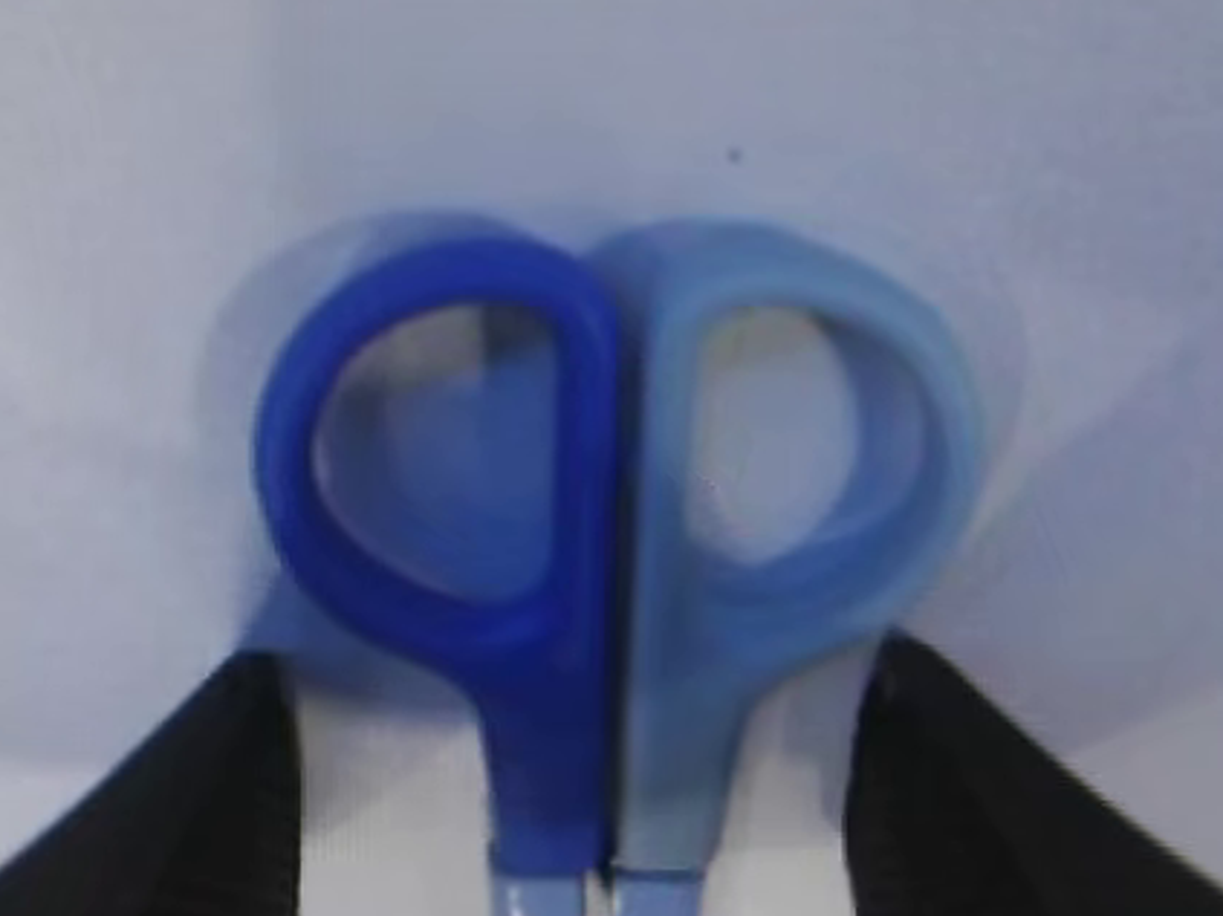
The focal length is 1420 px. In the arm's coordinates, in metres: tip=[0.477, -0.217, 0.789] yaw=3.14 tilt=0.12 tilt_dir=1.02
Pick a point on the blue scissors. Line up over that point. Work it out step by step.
Blue scissors: at (608, 619)
Where the gripper would land: (568, 687)
Error right in the image ~ 0.003 m
Error up in the image ~ 0.012 m
Image right, in the arm's axes = (cos(yaw), sin(yaw)) = (cos(3.14), sin(3.14)) = (-1.000, 0.002)
Image up, in the arm's axes = (-sin(yaw), cos(yaw)) = (-0.002, -1.000)
Move = error right * image right + error up * image up = 0.003 * (-1.000, 0.002) + 0.012 * (-0.002, -1.000) = (-0.003, -0.012) m
Target = tip + move = (0.477, -0.217) + (-0.003, -0.012) = (0.474, -0.229) m
Distance to move = sqrt((-0.003)**2 + (-0.012)**2) = 0.012 m
Already lined up (within 0.02 m)? 0.012 < 0.02, so yes
